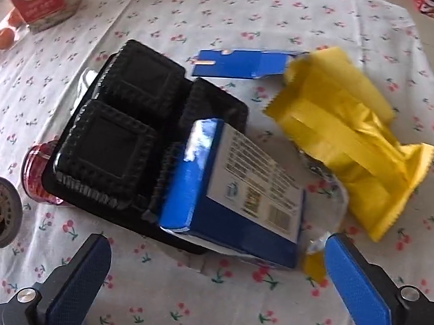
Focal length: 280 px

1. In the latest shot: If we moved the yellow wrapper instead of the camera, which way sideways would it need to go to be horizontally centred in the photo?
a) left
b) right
a
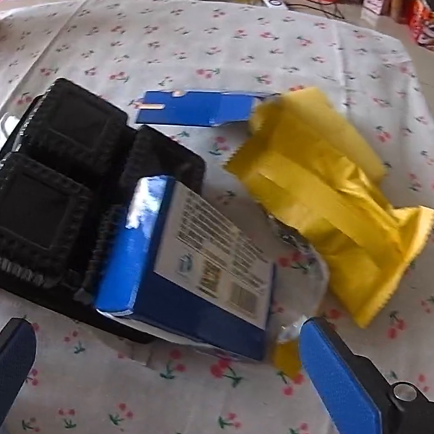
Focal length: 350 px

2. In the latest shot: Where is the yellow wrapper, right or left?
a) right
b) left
a
